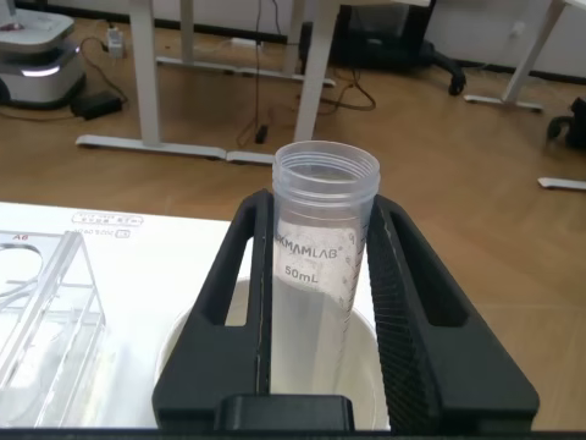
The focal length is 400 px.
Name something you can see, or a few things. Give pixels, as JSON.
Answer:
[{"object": "emptied test tube", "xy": [318, 245]}]

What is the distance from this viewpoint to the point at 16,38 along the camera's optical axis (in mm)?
1578

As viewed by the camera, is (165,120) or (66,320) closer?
(66,320)

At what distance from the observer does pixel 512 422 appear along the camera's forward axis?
7.4 cm

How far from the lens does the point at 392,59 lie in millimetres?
2713

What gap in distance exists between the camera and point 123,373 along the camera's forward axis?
20.8 cm

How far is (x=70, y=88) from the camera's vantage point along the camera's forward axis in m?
1.822

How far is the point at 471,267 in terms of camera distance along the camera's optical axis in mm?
1384

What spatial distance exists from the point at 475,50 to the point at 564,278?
231.4cm

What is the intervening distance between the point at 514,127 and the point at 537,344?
1636 mm

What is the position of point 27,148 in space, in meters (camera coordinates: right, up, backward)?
(-1.024, 0.275, -1.506)

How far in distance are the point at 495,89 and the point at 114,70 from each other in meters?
2.532

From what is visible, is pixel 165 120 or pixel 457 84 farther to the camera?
pixel 457 84

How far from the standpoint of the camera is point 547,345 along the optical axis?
3.840 ft

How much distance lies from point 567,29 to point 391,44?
1558mm

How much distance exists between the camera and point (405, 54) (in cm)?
268.9

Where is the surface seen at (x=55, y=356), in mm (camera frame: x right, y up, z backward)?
(-108, -62, -178)

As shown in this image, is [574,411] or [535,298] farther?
[535,298]
